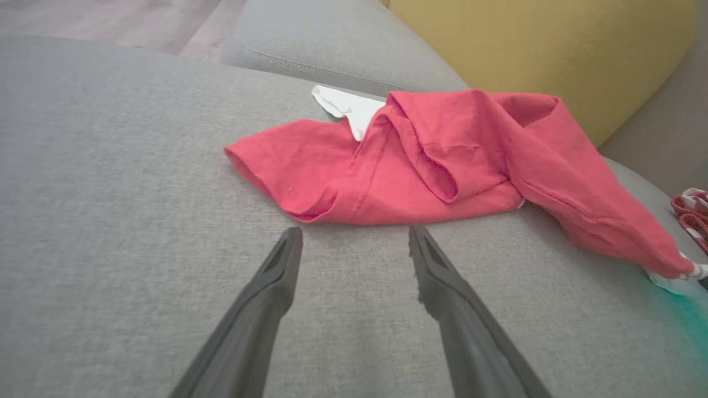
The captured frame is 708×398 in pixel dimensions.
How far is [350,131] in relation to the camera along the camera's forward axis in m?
0.216

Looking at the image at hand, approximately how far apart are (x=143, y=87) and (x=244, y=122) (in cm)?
9.2

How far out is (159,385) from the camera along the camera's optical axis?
95 mm

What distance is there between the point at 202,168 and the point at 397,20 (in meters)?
0.997

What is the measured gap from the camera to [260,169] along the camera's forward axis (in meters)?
0.160

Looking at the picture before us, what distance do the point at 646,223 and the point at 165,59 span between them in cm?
44.6

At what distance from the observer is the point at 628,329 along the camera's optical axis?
179 mm

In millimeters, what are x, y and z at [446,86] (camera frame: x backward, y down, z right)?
(-570, -265, 197)

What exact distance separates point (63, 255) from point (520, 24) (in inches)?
31.73

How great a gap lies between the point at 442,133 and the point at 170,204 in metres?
0.194

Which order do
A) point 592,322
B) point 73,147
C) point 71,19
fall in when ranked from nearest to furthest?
point 73,147 < point 592,322 < point 71,19

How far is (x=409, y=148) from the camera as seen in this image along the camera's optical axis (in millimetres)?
201

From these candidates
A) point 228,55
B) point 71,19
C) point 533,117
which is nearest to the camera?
point 533,117

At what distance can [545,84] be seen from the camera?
0.534m

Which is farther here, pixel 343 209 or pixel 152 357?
pixel 343 209

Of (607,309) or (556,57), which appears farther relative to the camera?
(556,57)

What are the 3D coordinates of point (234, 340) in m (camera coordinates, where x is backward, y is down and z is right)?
(-0.064, 0.031, -0.028)

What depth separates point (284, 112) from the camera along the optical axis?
0.239m

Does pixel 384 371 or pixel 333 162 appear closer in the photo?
pixel 384 371

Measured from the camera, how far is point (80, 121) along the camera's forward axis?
0.550 feet

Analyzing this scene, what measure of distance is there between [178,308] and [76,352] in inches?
1.41

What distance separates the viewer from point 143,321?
4.18 inches

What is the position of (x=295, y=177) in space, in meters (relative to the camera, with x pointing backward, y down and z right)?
(-0.173, -0.021, -0.037)
